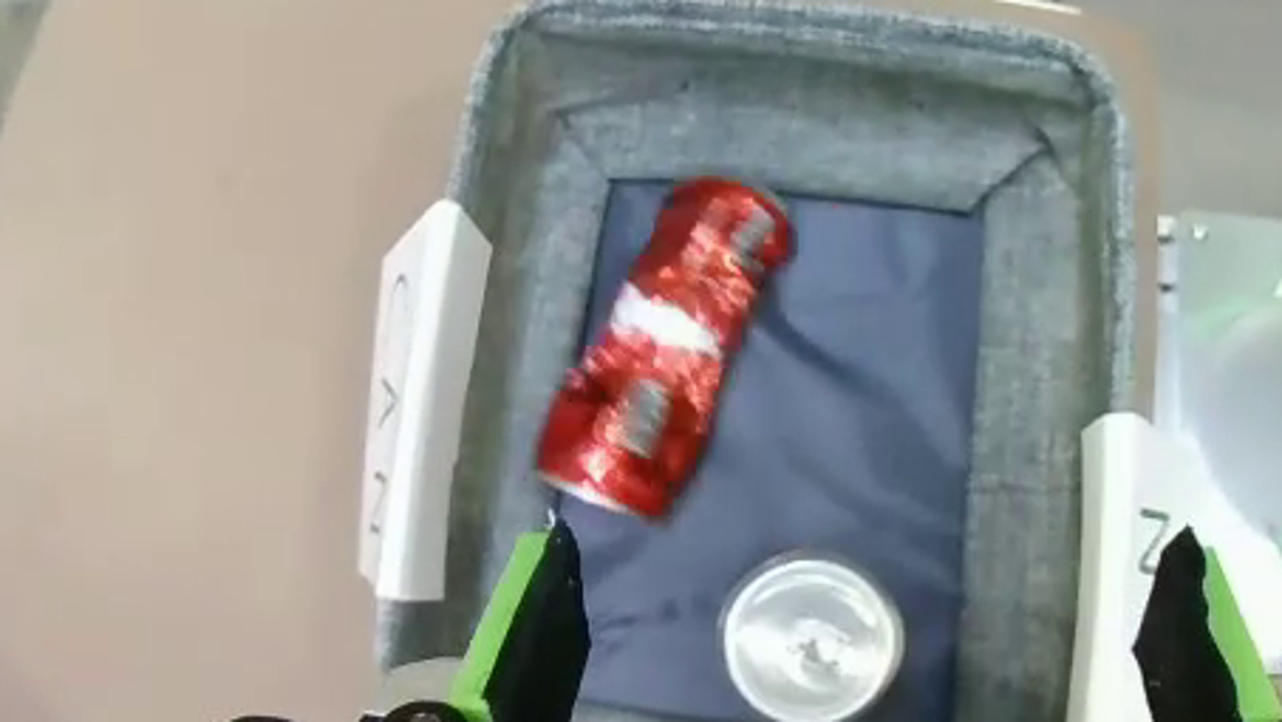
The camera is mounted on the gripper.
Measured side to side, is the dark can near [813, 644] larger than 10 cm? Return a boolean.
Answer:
False
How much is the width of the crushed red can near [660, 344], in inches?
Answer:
Approx. 1.9 in
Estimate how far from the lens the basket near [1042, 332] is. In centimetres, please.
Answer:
Approx. 38.9 cm
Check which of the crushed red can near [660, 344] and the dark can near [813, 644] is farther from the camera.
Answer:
The crushed red can
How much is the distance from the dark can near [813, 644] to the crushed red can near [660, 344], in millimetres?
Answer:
Approx. 141 mm
